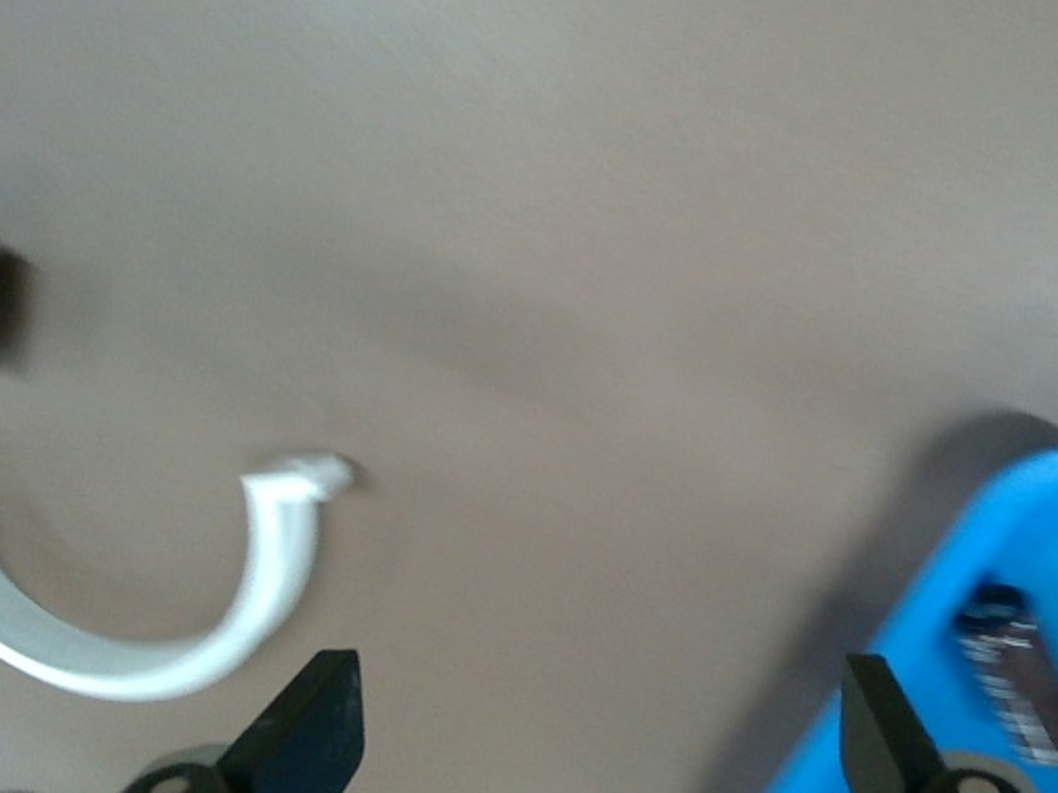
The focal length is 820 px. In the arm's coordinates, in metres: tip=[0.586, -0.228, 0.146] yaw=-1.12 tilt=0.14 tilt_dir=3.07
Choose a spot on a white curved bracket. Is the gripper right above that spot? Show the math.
White curved bracket: at (72, 659)
Where the gripper would land: (652, 471)
Error right in the picture: about -0.244 m
Error up in the picture: about -0.080 m
Picture right, in the arm's axes = (cos(yaw), sin(yaw)) = (cos(-1.12), sin(-1.12)) = (0.436, -0.900)
Picture up, in the arm's axes = (-sin(yaw), cos(yaw)) = (0.900, 0.436)
Move = error right * picture right + error up * picture up = -0.244 * (0.436, -0.900) + (-0.080) * (0.900, 0.436) = (-0.178, 0.185) m
New position = tip + move = (0.586, -0.228) + (-0.178, 0.185) = (0.408, -0.043) m
Length of the move = sqrt((-0.178)^2 + 0.185^2) = 0.257 m
Lined up (within 0.02 m)? 0.257 >= 0.02, so no
